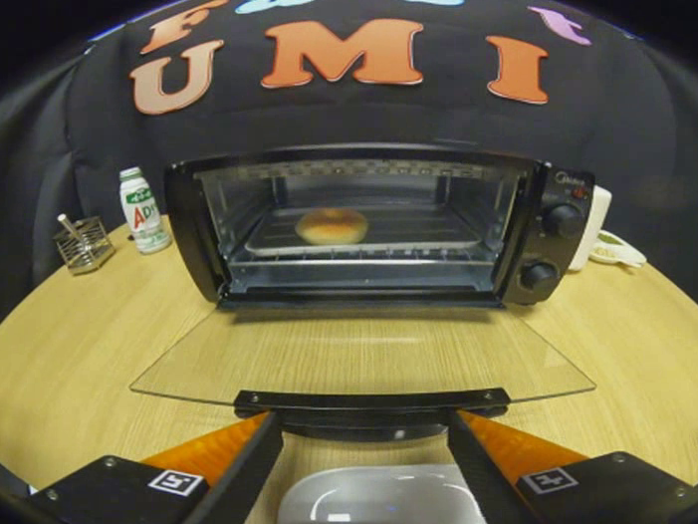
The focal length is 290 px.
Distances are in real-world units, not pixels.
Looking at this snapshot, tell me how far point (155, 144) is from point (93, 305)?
690 mm

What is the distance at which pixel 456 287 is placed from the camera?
0.891 feet

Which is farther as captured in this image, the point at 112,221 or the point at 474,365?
the point at 112,221

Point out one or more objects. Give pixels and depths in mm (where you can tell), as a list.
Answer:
- toaster oven [379, 225]
- wire rack [419, 232]
- dark door handle [370, 400]
- round bun [333, 225]
- small bottle [143, 210]: 411 mm
- wire holder [84, 243]

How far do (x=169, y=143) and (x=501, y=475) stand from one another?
105.2cm

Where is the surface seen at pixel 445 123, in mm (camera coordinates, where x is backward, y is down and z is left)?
(-629, -394, -254)

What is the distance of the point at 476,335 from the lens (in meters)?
0.259

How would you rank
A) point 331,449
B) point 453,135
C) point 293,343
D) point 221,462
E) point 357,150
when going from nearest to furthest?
point 221,462
point 331,449
point 357,150
point 293,343
point 453,135

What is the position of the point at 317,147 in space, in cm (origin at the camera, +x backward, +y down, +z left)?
(-19.4, -8.7, 2.1)

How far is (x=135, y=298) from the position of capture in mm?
321

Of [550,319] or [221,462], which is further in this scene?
[550,319]

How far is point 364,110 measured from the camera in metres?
0.658

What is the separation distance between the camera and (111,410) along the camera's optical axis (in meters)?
0.159

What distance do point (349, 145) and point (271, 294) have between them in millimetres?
167

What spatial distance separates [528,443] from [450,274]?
0.673ft

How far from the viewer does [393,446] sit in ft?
0.521

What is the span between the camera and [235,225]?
0.992ft

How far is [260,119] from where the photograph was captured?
697mm
